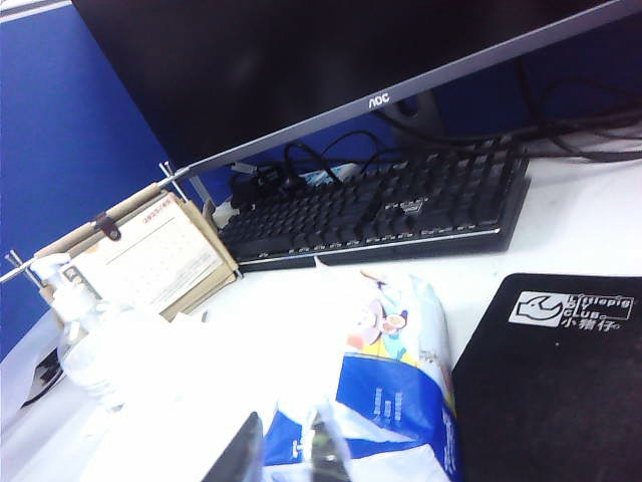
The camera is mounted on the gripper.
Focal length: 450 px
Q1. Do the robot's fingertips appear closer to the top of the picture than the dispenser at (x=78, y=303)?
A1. no

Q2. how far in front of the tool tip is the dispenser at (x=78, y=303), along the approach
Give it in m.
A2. 0.256

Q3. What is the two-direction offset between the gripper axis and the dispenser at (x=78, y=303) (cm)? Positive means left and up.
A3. +22.0, -18.4

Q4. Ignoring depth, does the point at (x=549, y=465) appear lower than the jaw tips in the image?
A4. yes

